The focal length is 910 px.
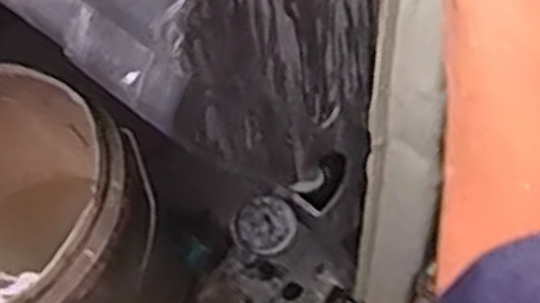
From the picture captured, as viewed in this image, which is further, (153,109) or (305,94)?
(305,94)

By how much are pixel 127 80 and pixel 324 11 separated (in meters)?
0.130

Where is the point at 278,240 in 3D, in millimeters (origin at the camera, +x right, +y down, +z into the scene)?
(7, 72, 741)

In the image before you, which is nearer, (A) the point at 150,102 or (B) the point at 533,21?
(B) the point at 533,21

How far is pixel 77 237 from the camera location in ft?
2.432

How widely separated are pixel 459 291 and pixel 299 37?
0.869 ft

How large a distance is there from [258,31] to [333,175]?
0.840ft

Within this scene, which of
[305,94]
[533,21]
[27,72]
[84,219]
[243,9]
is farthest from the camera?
[27,72]

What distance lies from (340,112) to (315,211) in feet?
0.398

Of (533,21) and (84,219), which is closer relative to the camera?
(533,21)

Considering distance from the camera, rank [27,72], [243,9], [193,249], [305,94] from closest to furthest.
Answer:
1. [243,9]
2. [305,94]
3. [27,72]
4. [193,249]

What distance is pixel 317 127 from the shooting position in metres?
0.643

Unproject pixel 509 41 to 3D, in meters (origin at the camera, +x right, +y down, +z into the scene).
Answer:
(0.073, -0.033, 0.284)

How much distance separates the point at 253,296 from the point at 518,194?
2.407ft

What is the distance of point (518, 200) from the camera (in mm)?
296

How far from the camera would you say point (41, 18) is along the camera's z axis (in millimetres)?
530

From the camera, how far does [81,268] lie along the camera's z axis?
743 millimetres

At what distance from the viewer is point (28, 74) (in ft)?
2.805

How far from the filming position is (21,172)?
1010 mm

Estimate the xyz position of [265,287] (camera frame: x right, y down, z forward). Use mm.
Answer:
(-5, 151, 1009)

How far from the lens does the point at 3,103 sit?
34.27 inches

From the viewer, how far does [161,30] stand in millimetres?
445

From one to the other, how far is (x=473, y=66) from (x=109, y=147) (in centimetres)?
52.0
